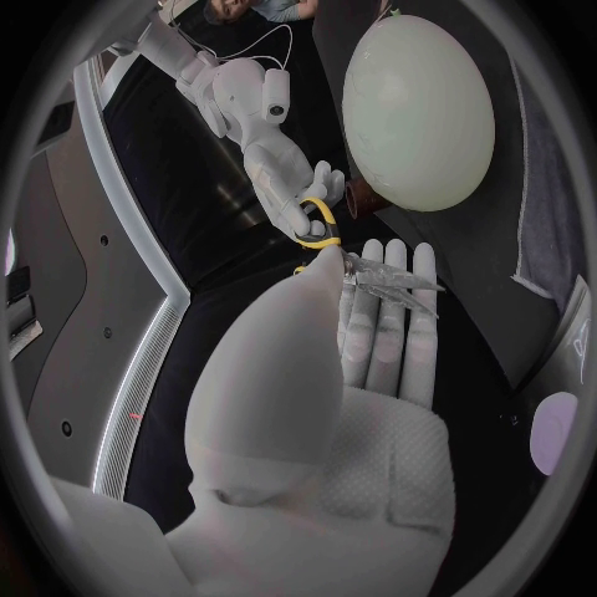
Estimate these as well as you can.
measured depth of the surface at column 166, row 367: 103.8 centimeters
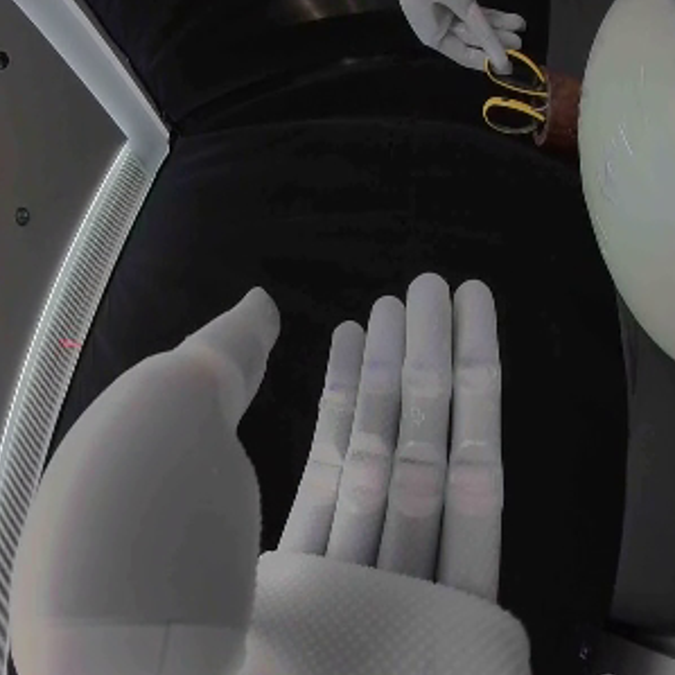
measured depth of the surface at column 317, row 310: 78.8 centimeters
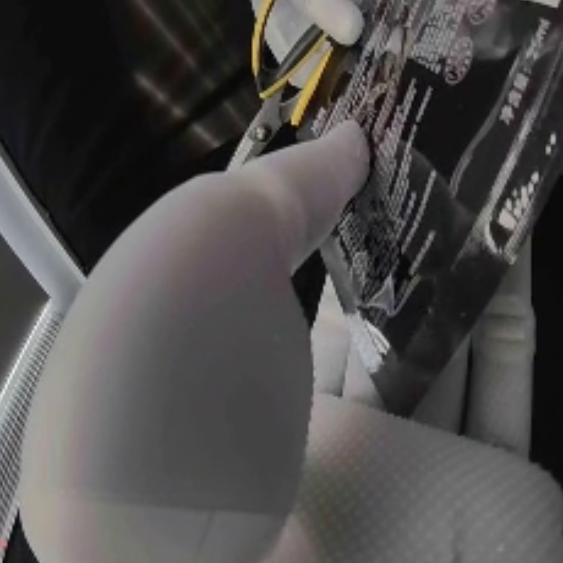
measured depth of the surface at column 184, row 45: 100.9 centimeters
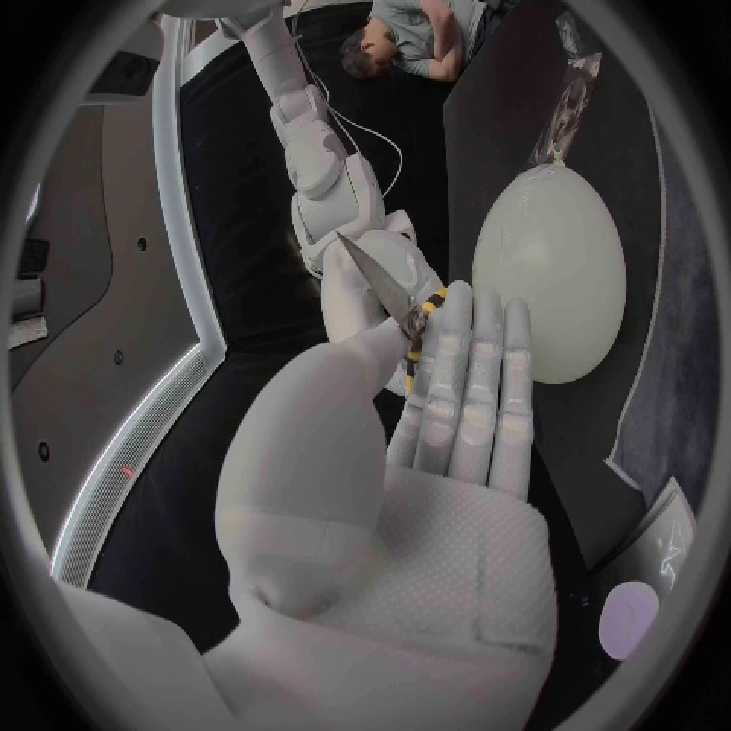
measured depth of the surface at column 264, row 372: 123.6 centimeters
